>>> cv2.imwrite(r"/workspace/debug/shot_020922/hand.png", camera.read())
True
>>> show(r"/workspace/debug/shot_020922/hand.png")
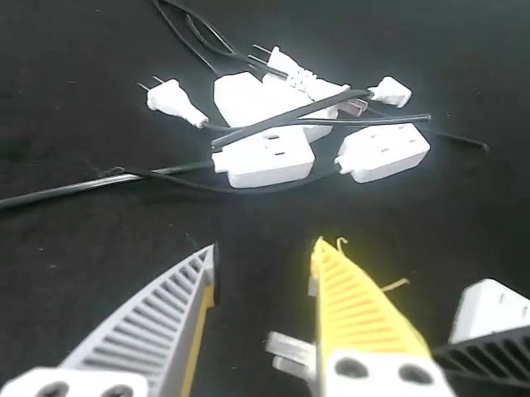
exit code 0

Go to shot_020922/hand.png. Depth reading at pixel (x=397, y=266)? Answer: 0.208 meters
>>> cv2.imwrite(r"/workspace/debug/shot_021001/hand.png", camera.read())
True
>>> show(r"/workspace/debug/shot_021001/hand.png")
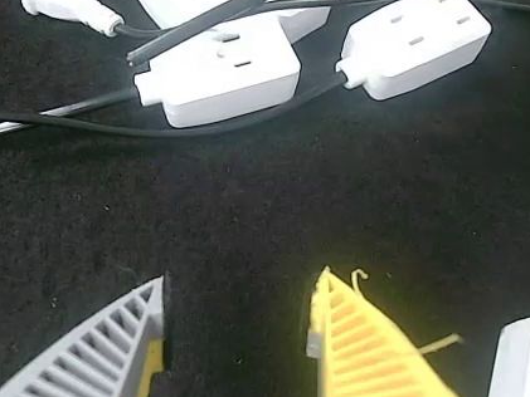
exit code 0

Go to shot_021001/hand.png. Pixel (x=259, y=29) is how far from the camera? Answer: 0.205 meters
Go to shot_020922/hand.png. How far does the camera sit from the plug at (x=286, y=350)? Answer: 0.172 meters
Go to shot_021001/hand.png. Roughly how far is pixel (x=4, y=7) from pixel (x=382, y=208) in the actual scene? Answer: 0.164 meters
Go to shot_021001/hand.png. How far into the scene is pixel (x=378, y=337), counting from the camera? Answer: 0.098 meters
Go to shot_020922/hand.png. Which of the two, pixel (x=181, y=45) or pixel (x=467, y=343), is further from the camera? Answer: pixel (x=181, y=45)
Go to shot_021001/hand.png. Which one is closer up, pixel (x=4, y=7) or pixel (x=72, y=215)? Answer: pixel (x=72, y=215)
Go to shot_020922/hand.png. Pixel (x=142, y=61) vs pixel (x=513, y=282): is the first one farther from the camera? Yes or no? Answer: yes
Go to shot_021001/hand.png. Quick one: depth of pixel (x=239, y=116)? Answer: 0.209 meters
